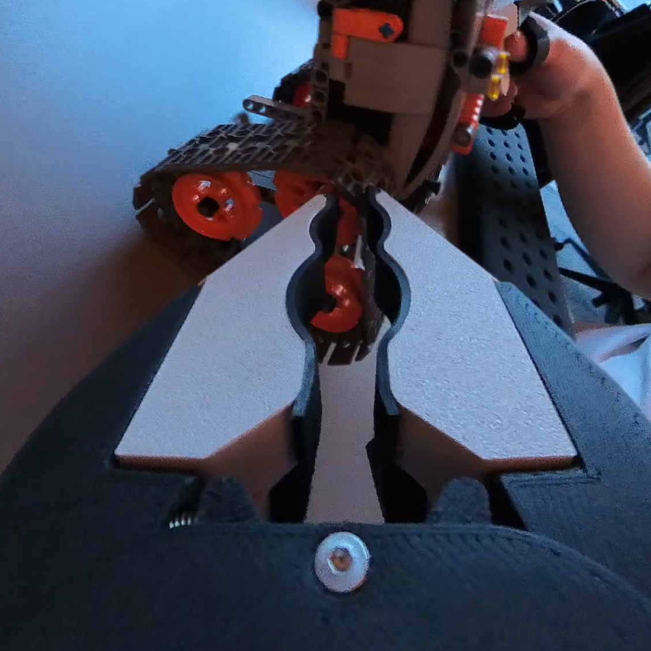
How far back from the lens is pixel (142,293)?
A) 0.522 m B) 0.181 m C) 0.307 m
B)
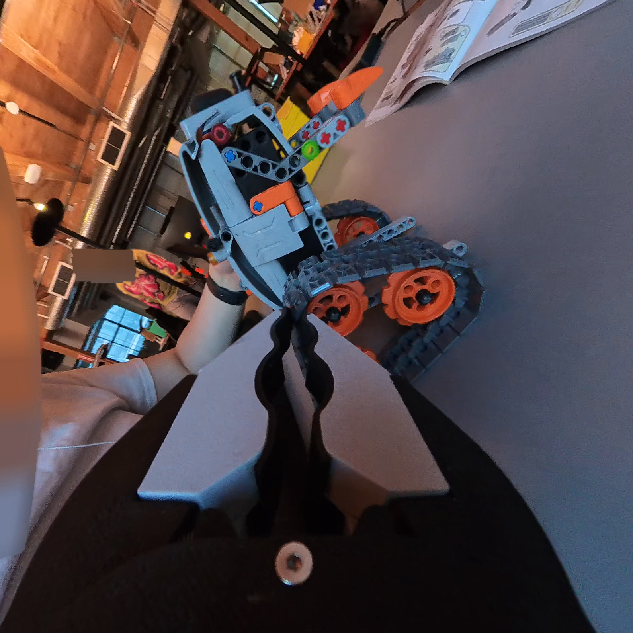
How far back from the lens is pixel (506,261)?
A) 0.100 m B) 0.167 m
B)
